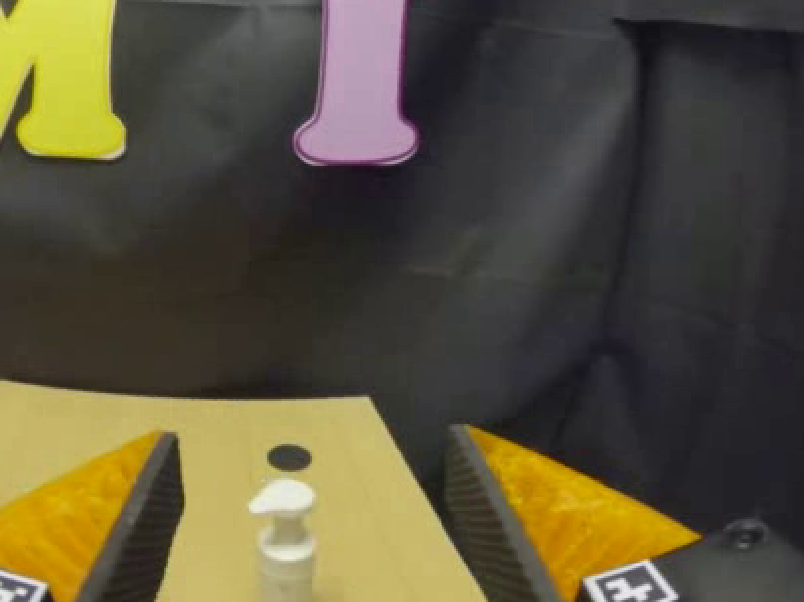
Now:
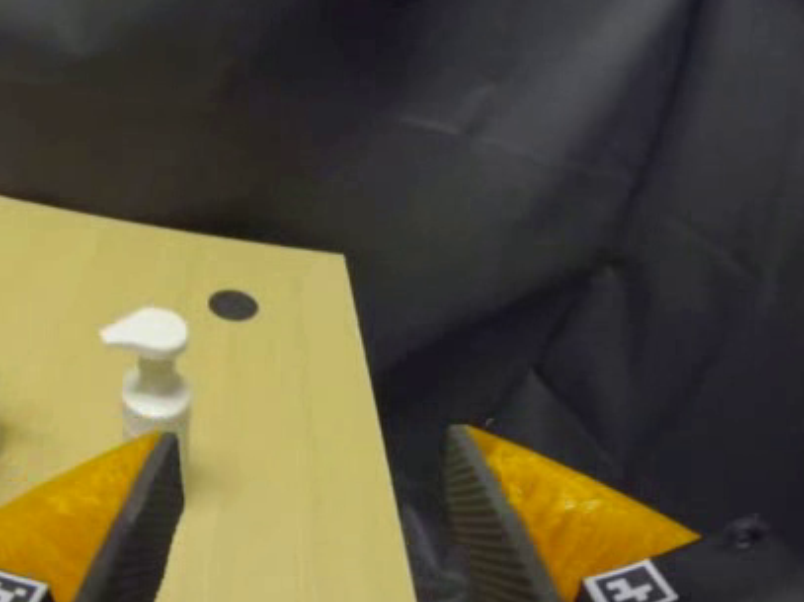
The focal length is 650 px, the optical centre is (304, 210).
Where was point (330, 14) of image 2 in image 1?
[329, 190]
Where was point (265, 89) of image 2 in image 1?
[283, 264]
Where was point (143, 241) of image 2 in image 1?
[190, 413]
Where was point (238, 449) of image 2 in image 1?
[345, 583]
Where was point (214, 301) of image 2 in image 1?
[271, 456]
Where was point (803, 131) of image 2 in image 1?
[756, 216]
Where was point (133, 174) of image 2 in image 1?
[170, 354]
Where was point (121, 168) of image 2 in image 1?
[158, 350]
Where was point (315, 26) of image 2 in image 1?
[317, 203]
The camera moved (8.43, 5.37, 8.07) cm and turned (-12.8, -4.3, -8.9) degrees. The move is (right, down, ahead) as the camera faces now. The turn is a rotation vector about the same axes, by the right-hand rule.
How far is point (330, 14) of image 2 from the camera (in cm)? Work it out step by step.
Same point in image 1: (329, 190)
Lens distortion: too large to triangulate
Depth by eye ≈ 70.5 cm
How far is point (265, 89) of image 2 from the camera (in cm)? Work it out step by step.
Same point in image 1: (283, 264)
Lens distortion: too large to triangulate
Depth by eye ≈ 74.8 cm
